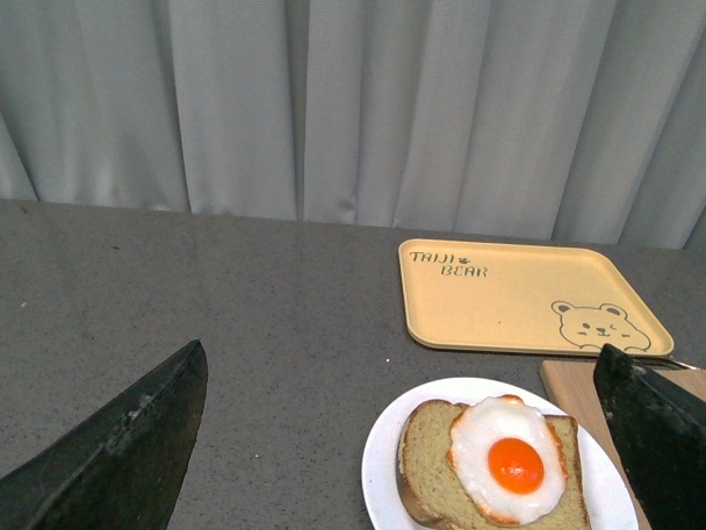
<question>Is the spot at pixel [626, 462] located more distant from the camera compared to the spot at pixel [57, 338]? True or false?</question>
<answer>False</answer>
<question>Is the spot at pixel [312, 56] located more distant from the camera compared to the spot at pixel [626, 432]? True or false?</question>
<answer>True</answer>
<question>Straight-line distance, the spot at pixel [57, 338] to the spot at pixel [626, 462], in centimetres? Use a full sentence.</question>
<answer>distance from the spot at pixel [57, 338] to the spot at pixel [626, 462] is roughly 55.0 cm</answer>
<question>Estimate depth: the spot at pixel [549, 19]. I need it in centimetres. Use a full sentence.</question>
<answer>In camera coordinates, the spot at pixel [549, 19] has a depth of 57.6 cm.</answer>
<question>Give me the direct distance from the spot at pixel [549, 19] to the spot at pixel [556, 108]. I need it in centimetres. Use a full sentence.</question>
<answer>In the real scene, the spot at pixel [549, 19] and the spot at pixel [556, 108] are separated by 11.4 cm, point to point.</answer>
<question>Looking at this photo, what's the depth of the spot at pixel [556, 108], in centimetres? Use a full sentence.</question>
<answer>The image puts the spot at pixel [556, 108] at a depth of 63.5 cm.</answer>
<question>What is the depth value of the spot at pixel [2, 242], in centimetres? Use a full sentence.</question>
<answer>The distance between the lens and the spot at pixel [2, 242] is 65.4 cm.</answer>
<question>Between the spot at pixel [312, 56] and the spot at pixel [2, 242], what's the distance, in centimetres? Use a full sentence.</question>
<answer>A string stretched from the spot at pixel [312, 56] to the spot at pixel [2, 242] would measure 50.7 cm.</answer>
